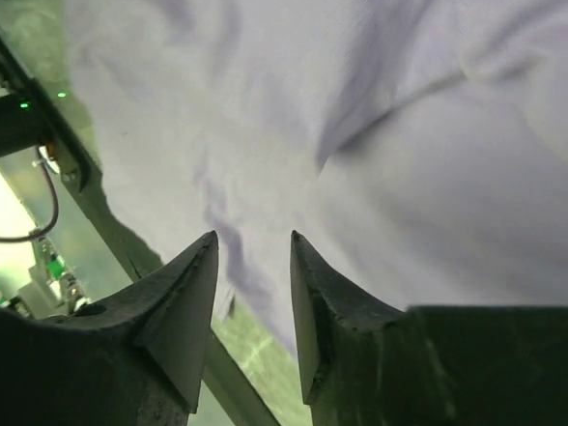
> How far away from the viewer does the cloth near (373, 109) sit in inches?
5.8 in
> In order to align with the cloth near (373, 109), should the arm translate left or right?
right
